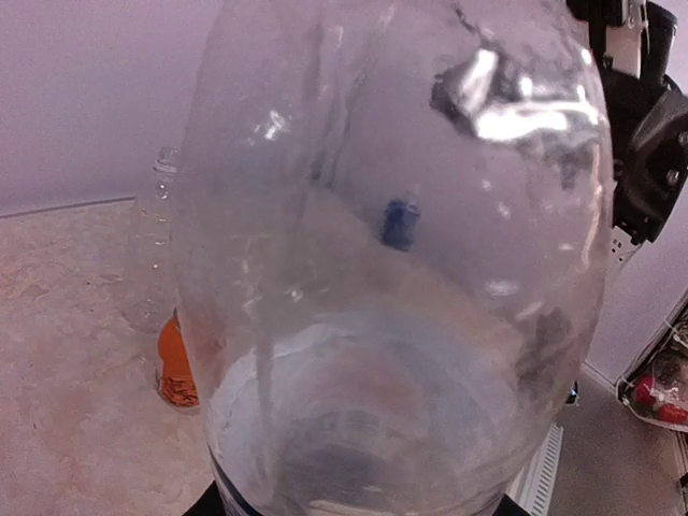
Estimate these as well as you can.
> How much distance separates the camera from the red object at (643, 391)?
around 64.2cm
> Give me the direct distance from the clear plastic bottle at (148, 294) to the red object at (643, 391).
around 97.2cm
